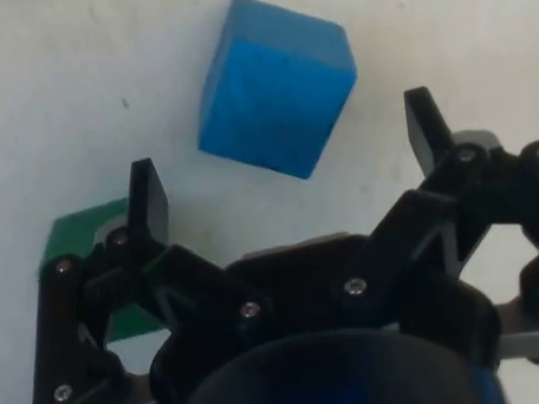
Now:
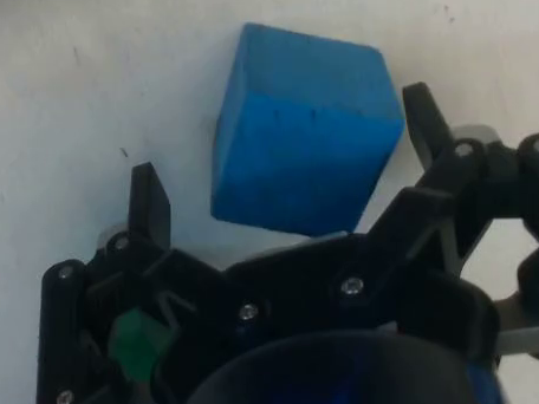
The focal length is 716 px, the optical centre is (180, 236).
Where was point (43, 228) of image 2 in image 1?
[45, 170]
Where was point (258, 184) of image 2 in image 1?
[237, 122]
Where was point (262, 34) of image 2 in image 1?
[248, 3]
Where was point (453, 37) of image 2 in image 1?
[402, 21]
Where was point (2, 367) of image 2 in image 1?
out of view
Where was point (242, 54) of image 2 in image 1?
[231, 18]
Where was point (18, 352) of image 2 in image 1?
[9, 291]
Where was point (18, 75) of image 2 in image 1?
[39, 26]
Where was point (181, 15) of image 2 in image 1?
out of view
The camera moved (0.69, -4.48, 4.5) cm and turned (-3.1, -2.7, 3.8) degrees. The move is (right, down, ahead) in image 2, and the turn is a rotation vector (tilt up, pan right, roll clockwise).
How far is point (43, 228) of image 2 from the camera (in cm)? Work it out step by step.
Same point in image 1: (45, 170)
Lens distortion: small
Without the rotation = (45, 170) rotated by (3.1, 2.7, -3.8) degrees = (74, 139)
Disparity in y = 139 - 228 = -89 px
Pixels from centre = 139 - 236 = -97 px
Depth = (focal length * move down - pixels from centre * move ahead) / disparity = (716 * (-4.48) - (-97) * 4.5) / (-89) = (-3207.68 - (-436.5)) / (-89) = -2771.18 / (-89) = 31.1 cm
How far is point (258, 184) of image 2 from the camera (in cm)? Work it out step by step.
Same point in image 1: (237, 122)
Lens distortion: small
Without the rotation = (237, 122) rotated by (3.1, 2.7, -3.8) degrees = (263, 77)
Disparity in y = 77 - 184 = -107 px
Pixels from centre = 77 - 236 = -159 px
Depth = (focal length * move down - pixels from centre * move ahead) / disparity = (716 * (-4.48) - (-159) * 4.5) / (-107) = (-3207.68 - (-715.5)) / (-107) = -2492.18 / (-107) = 23.3 cm
